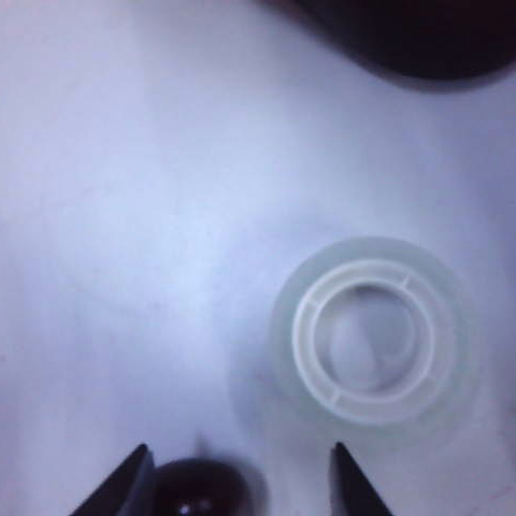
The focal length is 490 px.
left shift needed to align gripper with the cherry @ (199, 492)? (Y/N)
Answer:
Y
